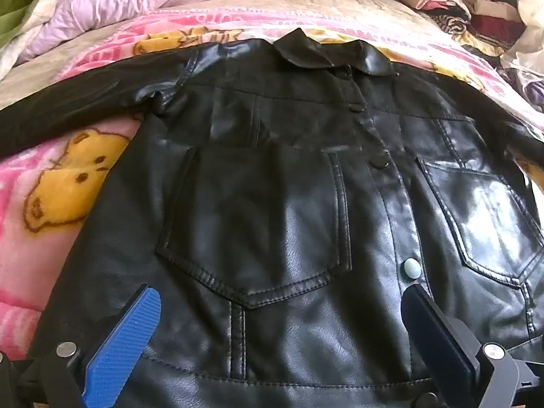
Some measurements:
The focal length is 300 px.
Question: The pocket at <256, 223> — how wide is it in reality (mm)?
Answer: 130 mm or so.

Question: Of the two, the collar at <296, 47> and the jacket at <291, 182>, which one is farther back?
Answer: It would be the collar.

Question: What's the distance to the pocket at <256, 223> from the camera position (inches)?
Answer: Somewhere near 8.0 in.

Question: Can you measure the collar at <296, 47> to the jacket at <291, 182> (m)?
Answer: approx 0.288 m

